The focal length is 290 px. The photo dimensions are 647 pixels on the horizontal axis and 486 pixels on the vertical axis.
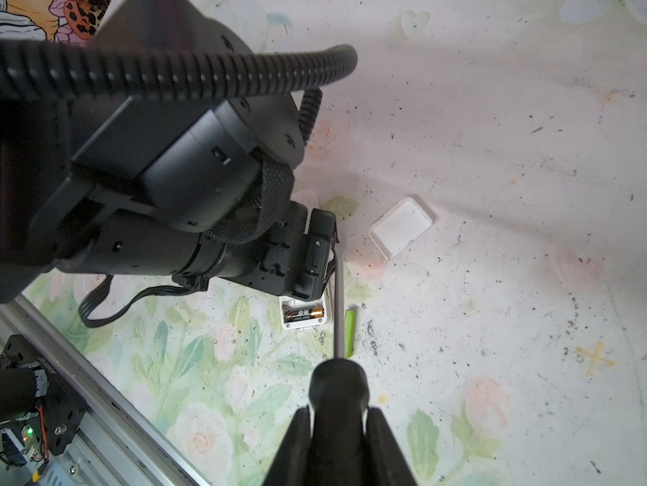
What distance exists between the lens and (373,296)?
0.28 m

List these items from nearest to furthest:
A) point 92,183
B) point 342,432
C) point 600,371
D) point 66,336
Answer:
1. point 342,432
2. point 92,183
3. point 600,371
4. point 66,336

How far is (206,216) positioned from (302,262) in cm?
11.2

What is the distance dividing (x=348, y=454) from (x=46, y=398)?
0.53m

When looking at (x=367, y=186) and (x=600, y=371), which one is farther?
(x=367, y=186)

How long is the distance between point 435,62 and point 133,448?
54.5cm

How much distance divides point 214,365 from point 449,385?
254 millimetres

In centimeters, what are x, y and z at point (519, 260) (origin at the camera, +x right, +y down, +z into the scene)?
(17.3, 1.5, 24.5)

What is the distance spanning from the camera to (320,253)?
222 mm

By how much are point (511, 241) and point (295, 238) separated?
194mm

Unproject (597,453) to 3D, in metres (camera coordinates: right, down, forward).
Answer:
(0.206, 0.148, 0.198)

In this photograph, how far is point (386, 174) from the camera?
0.31 metres

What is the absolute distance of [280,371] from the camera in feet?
0.99

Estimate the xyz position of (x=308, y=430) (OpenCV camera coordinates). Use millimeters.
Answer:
(-4, 44, 71)

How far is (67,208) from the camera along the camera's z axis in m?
0.10

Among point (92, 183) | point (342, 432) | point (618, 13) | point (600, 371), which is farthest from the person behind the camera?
point (618, 13)

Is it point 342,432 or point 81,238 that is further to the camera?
point 81,238

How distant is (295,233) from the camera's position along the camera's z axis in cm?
21.0

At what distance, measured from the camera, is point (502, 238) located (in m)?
0.25

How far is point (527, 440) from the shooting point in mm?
215

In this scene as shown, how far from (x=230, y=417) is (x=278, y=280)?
196mm

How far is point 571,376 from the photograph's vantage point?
0.700 ft

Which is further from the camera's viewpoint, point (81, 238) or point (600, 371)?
point (600, 371)
